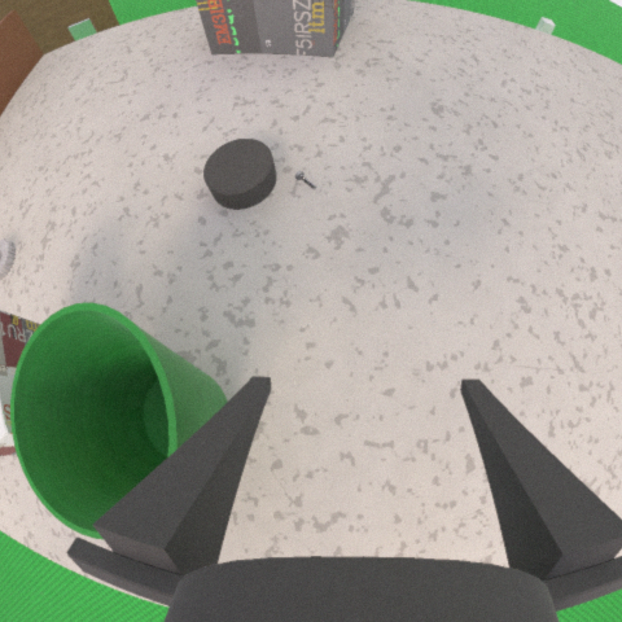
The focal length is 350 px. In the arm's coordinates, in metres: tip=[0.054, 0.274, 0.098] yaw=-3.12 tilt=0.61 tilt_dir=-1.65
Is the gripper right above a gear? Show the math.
Gear: at (7, 261)
Going straight down, the gripper lands at: (356, 390)
Error right in the image: about -0.318 m
Error up in the image: about 0.082 m
Image right, in the arm's axes = (cos(yaw), sin(yaw)) = (cos(-3.12), sin(-3.12)) = (-1.000, -0.022)
Image up, in the arm's axes = (-sin(yaw), cos(yaw)) = (0.022, -1.000)
Move = error right * image right + error up * image up = -0.318 * (-1.000, -0.022) + 0.082 * (0.022, -1.000) = (0.320, -0.075) m
Target = tip + move = (0.054, 0.274) + (0.320, -0.075) = (0.374, 0.199) m
Length of the move = sqrt(0.320^2 + (-0.075)^2) = 0.329 m
Lined up (within 0.02 m)? 0.329 >= 0.02, so no
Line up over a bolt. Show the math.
Bolt: at (302, 178)
Going straight down, the gripper lands at: (356, 390)
Error right in the image: about -0.041 m
Error up in the image: about 0.141 m
Image right, in the arm's axes = (cos(yaw), sin(yaw)) = (cos(-3.12), sin(-3.12)) = (-1.000, -0.022)
Image up, in the arm's axes = (-sin(yaw), cos(yaw)) = (0.022, -1.000)
Move = error right * image right + error up * image up = -0.041 * (-1.000, -0.022) + 0.141 * (0.022, -1.000) = (0.044, -0.140) m
Target = tip + move = (0.054, 0.274) + (0.044, -0.140) = (0.098, 0.134) m
Length of the move = sqrt(0.044^2 + (-0.140)^2) = 0.147 m
Lined up before moving (within 0.02 m)? 0.147 >= 0.02, so no
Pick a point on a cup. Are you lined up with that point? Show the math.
Cup: at (100, 410)
Going straight down, the gripper lands at: (356, 390)
Error right in the image: about -0.140 m
Error up in the image: about -0.023 m
Image right, in the arm's axes = (cos(yaw), sin(yaw)) = (cos(-3.12), sin(-3.12)) = (-1.000, -0.022)
Image up, in the arm's axes = (-sin(yaw), cos(yaw)) = (0.022, -1.000)
Move = error right * image right + error up * image up = -0.140 * (-1.000, -0.022) + (-0.023) * (0.022, -1.000) = (0.139, 0.026) m
Target = tip + move = (0.054, 0.274) + (0.139, 0.026) = (0.193, 0.300) m
Length of the move = sqrt(0.139^2 + 0.026^2) = 0.141 m
Lined up (within 0.02 m)? 0.141 >= 0.02, so no
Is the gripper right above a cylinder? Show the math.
Cylinder: at (240, 174)
Going straight down, the gripper lands at: (356, 390)
Error right in the image: about -0.081 m
Error up in the image: about 0.133 m
Image right, in the arm's axes = (cos(yaw), sin(yaw)) = (cos(-3.12), sin(-3.12)) = (-1.000, -0.022)
Image up, in the arm's axes = (-sin(yaw), cos(yaw)) = (0.022, -1.000)
Move = error right * image right + error up * image up = -0.081 * (-1.000, -0.022) + 0.133 * (0.022, -1.000) = (0.084, -0.131) m
Target = tip + move = (0.054, 0.274) + (0.084, -0.131) = (0.138, 0.143) m
Length of the move = sqrt(0.084^2 + (-0.131)^2) = 0.156 m
Lined up (within 0.02 m)? 0.156 >= 0.02, so no
